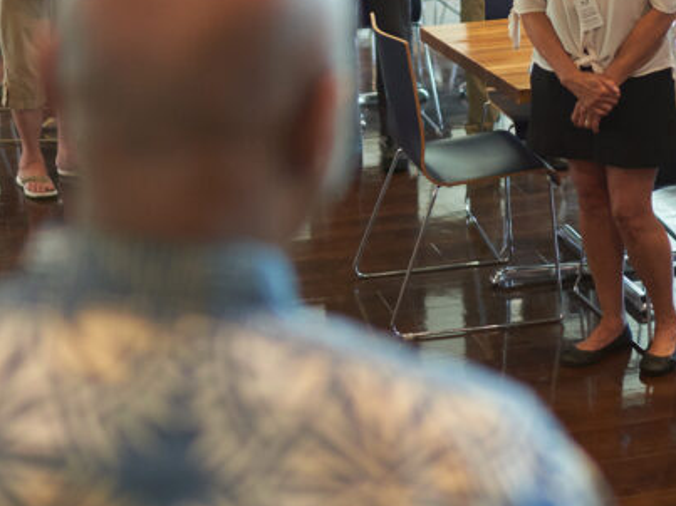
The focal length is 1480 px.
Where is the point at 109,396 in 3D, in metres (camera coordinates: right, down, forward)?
(-0.12, 0.07, 0.78)

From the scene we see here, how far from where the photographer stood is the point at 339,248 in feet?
17.2

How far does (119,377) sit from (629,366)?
3654 mm

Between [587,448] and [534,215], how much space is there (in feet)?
5.91

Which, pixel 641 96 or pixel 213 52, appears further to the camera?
pixel 641 96

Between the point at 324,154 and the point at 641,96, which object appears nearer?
the point at 324,154

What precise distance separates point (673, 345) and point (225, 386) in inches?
141

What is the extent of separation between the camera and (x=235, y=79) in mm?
807

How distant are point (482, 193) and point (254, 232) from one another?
16.3ft

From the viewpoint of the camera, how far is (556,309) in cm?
471

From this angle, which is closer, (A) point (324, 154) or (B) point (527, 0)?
(A) point (324, 154)

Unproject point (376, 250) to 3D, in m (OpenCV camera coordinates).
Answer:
(0.14, -0.01, 5.21)

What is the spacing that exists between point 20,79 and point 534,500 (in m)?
5.06

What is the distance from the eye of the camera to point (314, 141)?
85 cm

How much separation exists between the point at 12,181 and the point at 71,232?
5278mm

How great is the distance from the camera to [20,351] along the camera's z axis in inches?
31.3

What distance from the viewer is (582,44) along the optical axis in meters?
3.83

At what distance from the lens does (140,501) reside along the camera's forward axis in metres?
0.78

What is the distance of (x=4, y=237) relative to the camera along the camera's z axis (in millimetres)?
5390

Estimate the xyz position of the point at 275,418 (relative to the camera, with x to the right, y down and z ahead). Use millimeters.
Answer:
(-32, 86, 778)

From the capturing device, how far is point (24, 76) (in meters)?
5.62
